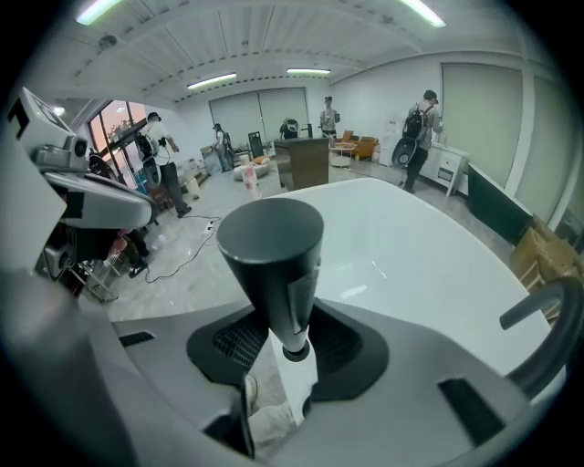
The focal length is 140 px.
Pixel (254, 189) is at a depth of 47.7 cm.
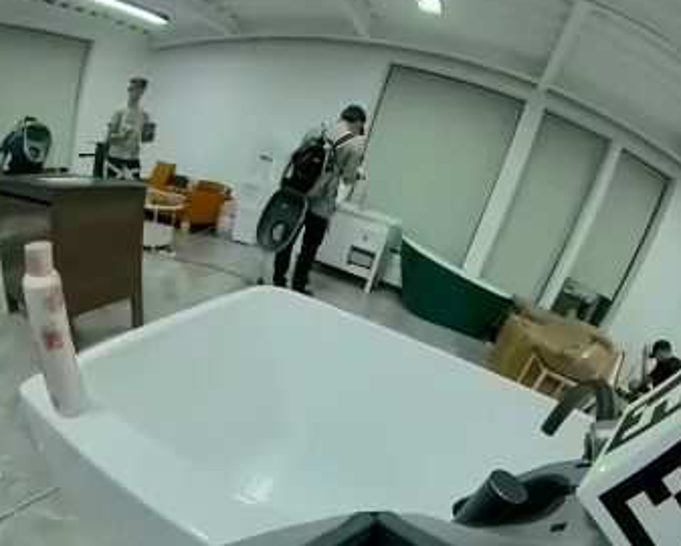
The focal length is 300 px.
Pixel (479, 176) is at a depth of 333.9 cm.
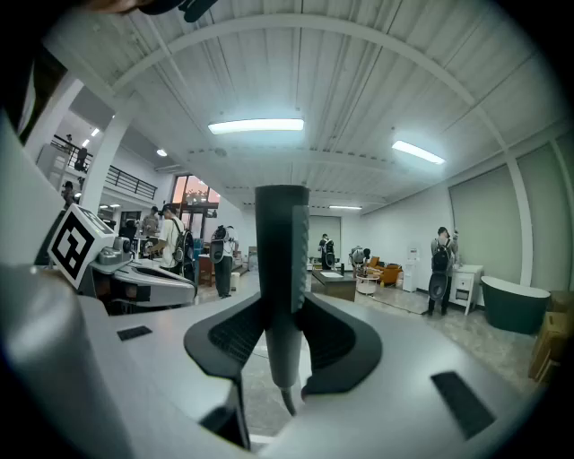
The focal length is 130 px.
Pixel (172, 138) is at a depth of 176.6 cm.
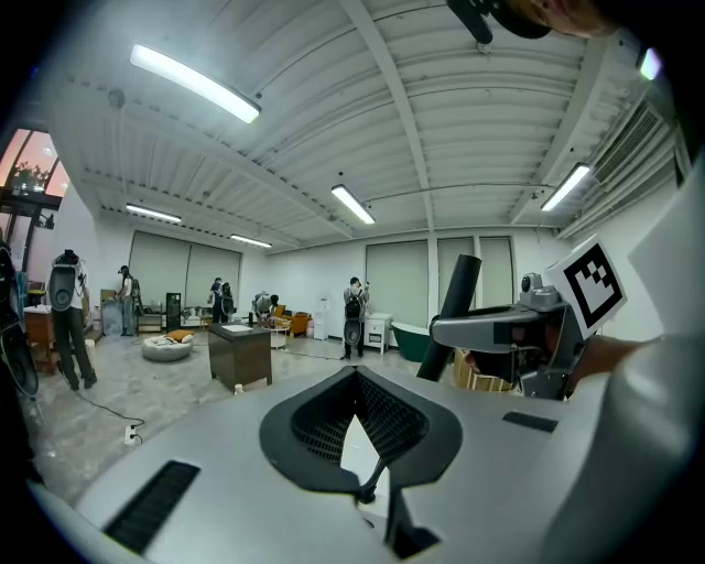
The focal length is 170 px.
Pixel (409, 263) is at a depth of 383.4 cm.
